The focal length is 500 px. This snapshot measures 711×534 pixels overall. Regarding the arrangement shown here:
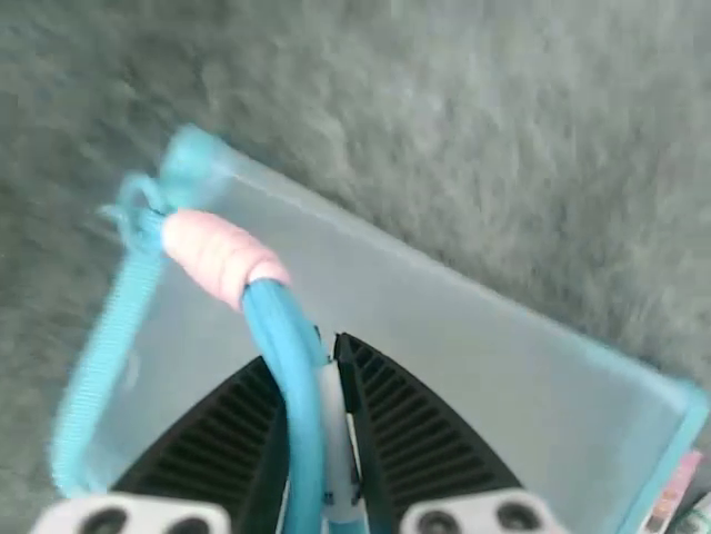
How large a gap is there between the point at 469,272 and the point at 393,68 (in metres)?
0.083

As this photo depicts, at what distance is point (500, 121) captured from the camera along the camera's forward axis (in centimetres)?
19.7

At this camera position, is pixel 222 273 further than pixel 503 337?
No

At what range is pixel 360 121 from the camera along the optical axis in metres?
0.188

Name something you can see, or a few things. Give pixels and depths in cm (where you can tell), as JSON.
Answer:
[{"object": "pink sleeve", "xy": [222, 258], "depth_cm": 11.9}, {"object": "teal cord", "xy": [292, 367]}]

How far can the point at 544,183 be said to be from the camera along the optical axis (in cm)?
20.1

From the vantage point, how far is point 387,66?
0.616 feet

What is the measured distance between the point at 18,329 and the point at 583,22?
0.794 feet

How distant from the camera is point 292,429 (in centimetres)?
10.4

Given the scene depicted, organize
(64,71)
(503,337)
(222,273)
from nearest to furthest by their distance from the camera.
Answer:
(222,273) < (64,71) < (503,337)

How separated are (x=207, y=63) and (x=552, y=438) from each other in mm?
200

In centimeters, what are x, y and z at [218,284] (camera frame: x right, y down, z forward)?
(-3.5, 0.4, 11.9)

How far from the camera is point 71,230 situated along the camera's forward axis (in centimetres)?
17.8

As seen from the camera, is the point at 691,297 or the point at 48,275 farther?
the point at 691,297

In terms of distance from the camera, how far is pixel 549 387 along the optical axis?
0.687 ft

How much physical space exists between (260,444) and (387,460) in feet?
0.080

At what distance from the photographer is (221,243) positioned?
0.122 meters

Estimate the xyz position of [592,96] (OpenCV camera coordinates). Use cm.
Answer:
(9.1, -6.9, 20.2)
